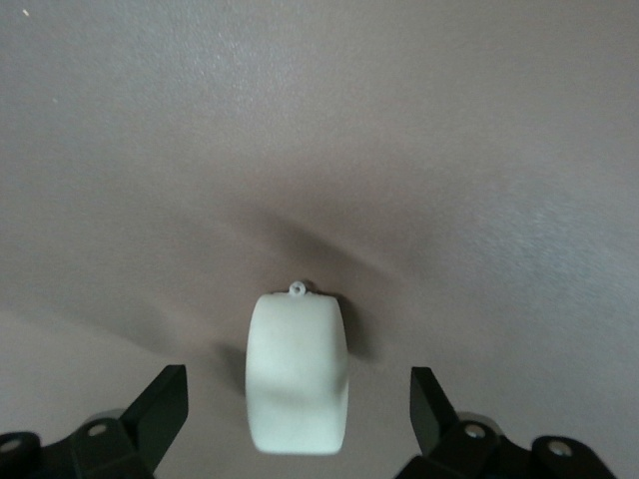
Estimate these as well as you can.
Straight-line distance, the point at [197, 180] to the bun seen at [297, 371]: 80 mm.
From the viewpoint of this photo, the bun seen at [297, 371] is 133 mm away.
Given the point at [163, 298] and the point at [376, 85], the farther one from the lens is the point at [163, 298].
